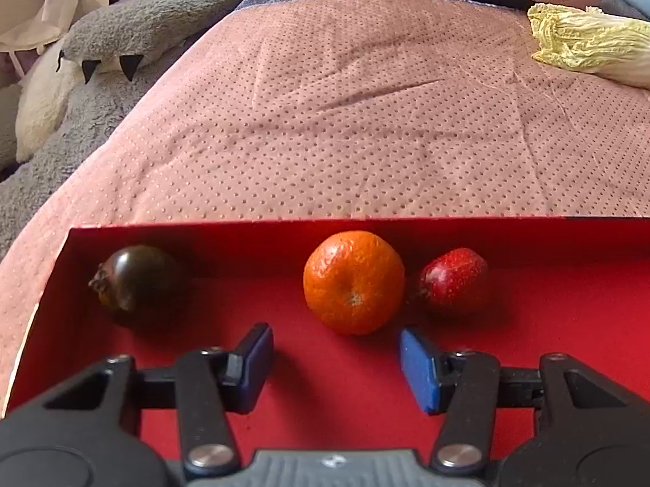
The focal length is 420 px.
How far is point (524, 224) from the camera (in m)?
0.189
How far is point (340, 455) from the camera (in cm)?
6.1
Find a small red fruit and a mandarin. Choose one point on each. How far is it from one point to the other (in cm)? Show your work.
Small red fruit: at (454, 285), depth ≈ 17.0 cm
Mandarin: at (353, 274), depth ≈ 15.9 cm
Offset across the image ≈ 4.3 cm
Depth offset = 17.0 - 15.9 = 1.1 cm
Distance = √(offset across the image² + depth offset²) = √(4.3² + 1.1²) = 4.4 cm
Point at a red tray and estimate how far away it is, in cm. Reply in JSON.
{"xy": [625, 295], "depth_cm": 19.4}
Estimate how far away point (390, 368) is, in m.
0.167
